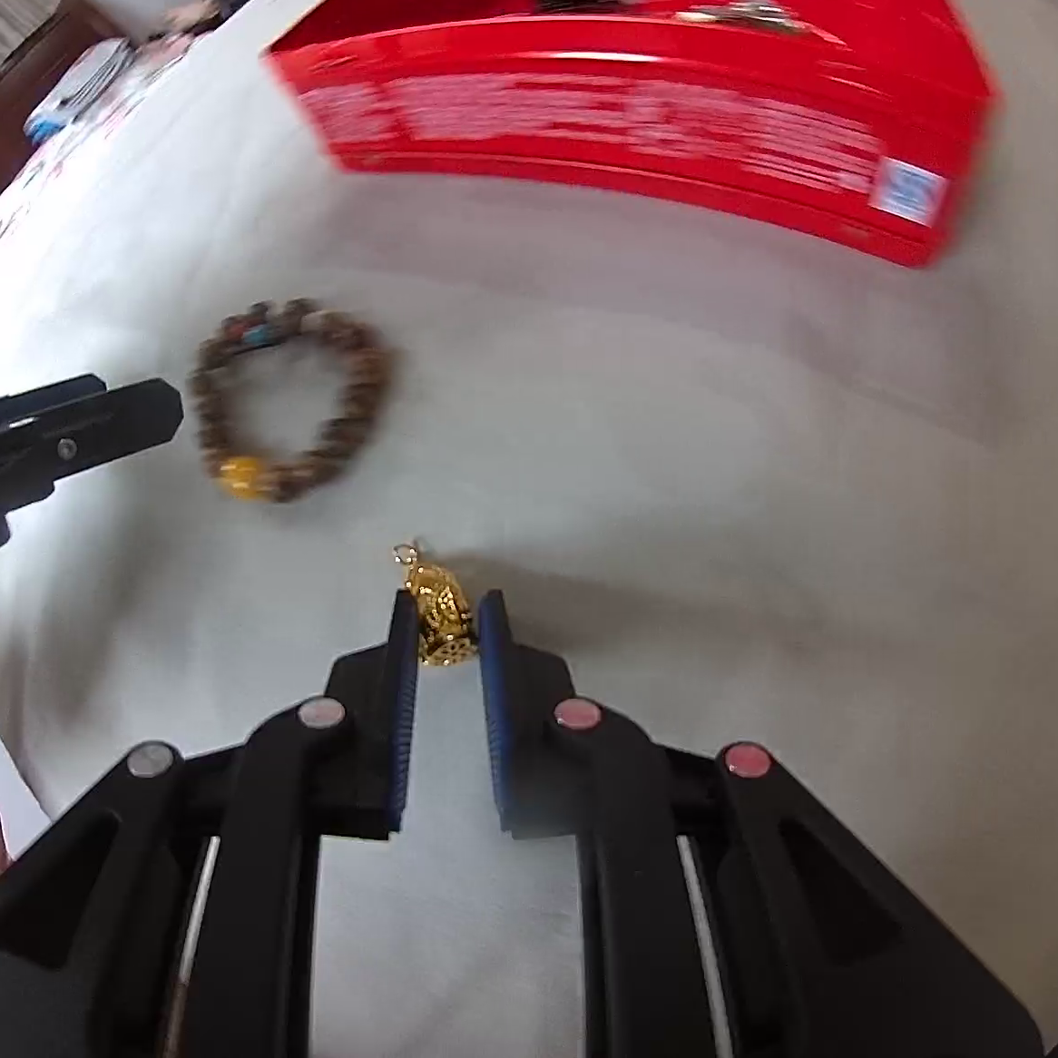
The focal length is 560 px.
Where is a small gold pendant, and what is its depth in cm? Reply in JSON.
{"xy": [441, 619], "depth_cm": 12.8}
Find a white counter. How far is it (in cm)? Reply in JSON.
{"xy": [719, 469], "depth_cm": 12.6}
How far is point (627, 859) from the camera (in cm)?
5.0
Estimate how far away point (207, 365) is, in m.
0.19
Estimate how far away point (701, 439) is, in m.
0.13
